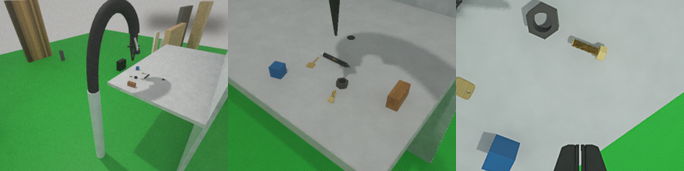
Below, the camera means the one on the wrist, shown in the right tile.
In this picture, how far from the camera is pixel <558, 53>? 27.0 centimetres
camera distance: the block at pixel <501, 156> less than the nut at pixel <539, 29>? no
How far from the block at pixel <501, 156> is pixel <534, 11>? 15.5 centimetres
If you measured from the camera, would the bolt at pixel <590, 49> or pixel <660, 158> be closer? the bolt at pixel <590, 49>
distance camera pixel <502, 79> 28.6 centimetres
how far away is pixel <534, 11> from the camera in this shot 23.9 centimetres
